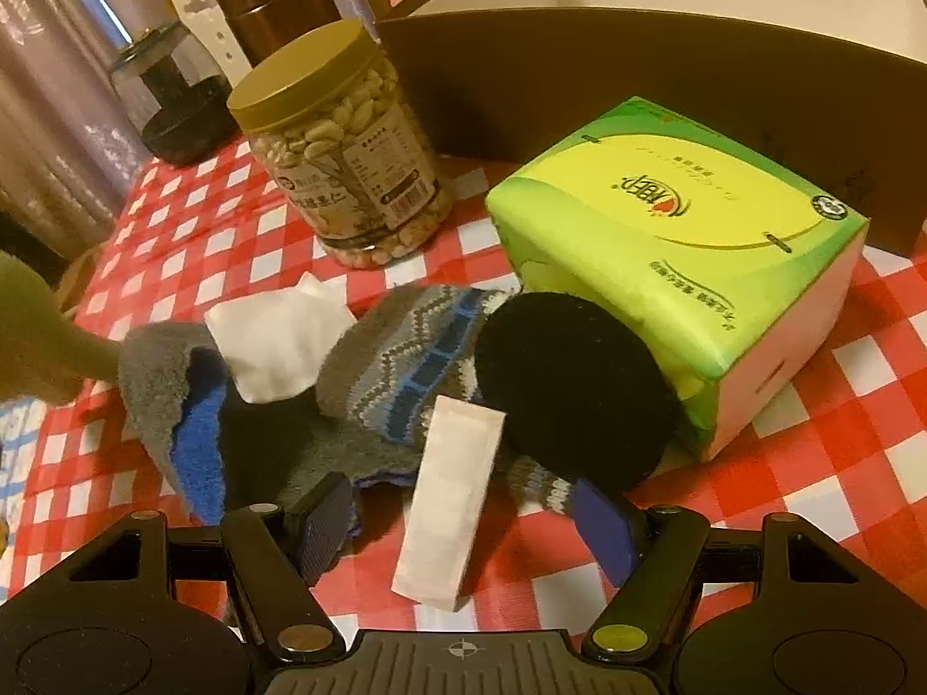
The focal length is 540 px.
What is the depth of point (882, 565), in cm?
15.3
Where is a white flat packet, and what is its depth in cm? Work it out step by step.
Position in the image: (453, 496)
Endpoints: (412, 495), (481, 512)
Size in the image = √((481 - 412)² + (512 - 495)²) = 71 px
Real size ≈ 2.9 cm
Distance from the camera = focal length · real size / size in the image = 540 · 2.9 / 71 = 22.1 cm
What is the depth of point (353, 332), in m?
0.27
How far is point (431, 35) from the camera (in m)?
0.29
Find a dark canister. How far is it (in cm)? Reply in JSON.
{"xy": [272, 9], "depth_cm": 42.4}
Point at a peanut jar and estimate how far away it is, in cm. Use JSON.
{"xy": [340, 145], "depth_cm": 27.0}
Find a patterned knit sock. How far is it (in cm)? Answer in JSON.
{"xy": [391, 361], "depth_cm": 24.4}
